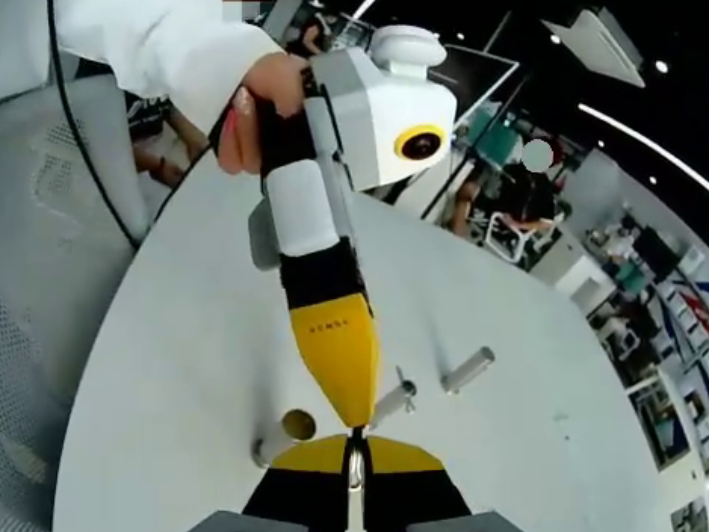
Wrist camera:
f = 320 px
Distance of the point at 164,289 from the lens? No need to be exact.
approximately 24 centimeters
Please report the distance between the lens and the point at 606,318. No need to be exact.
approximately 317 centimeters
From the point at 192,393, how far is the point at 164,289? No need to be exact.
approximately 10 centimeters
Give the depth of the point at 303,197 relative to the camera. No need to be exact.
approximately 11 centimeters
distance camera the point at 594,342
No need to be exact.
approximately 78 centimeters
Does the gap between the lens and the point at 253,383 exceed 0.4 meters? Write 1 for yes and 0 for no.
0
